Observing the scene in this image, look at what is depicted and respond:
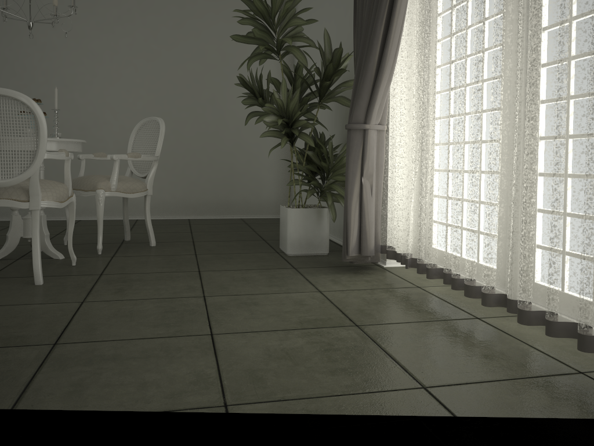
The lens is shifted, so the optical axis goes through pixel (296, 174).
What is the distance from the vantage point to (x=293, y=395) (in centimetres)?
153

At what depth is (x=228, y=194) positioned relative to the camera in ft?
20.4

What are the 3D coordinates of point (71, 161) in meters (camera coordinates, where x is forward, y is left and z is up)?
(5.81, 2.55, 0.15)

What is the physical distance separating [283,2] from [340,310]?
7.54 feet

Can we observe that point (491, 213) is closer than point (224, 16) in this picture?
Yes

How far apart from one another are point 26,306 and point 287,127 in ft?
6.60

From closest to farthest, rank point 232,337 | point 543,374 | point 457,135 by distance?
point 543,374 < point 232,337 < point 457,135

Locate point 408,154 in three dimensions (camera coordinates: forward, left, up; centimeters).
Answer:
(303, -66, 12)

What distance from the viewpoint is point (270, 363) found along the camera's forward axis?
1777mm

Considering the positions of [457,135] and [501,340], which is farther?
[457,135]

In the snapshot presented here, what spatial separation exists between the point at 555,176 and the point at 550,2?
0.65 metres

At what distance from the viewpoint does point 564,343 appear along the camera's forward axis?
2.02m

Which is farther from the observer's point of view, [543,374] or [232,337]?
[232,337]

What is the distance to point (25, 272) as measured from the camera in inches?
123

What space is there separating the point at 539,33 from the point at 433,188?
99 cm

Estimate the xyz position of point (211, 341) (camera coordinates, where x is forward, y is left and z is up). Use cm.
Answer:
(198, 33, -65)

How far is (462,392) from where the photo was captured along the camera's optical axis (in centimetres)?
157

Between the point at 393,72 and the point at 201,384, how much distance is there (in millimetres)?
2095

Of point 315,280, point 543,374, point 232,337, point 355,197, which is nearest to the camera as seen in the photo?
point 543,374

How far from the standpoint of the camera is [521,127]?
6.70ft

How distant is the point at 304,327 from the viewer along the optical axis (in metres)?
2.16

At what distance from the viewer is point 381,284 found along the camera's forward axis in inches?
117

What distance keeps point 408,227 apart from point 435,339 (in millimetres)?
1049
